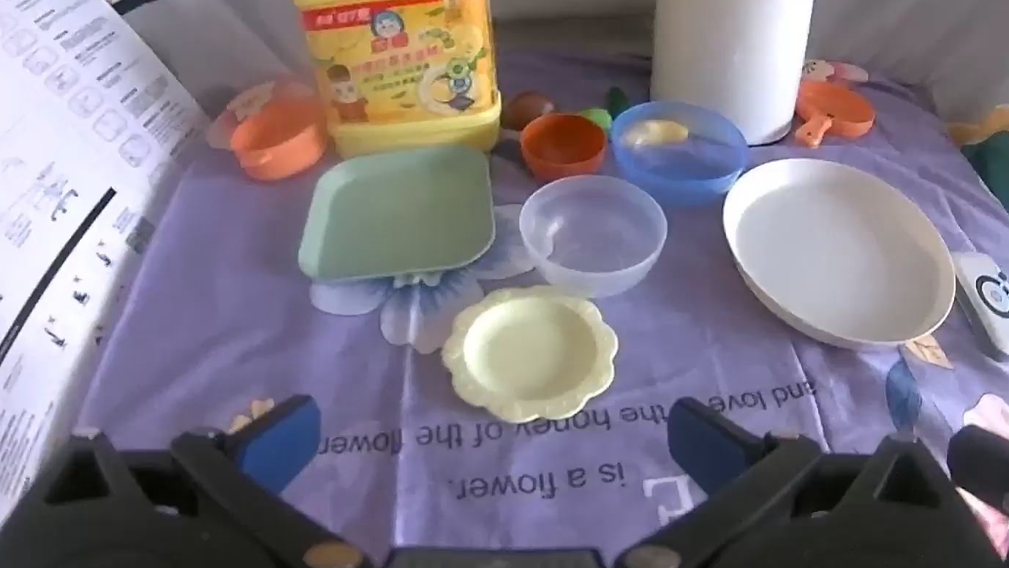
The blue bowl at pixel (675, 163) would end up on which side, right or left, if the picture were turned through 180°? Answer: Left
Say the blue bowl at pixel (675, 163) is blown leftward. Does it drift toward the middle or the edge of the image? Answer: The middle
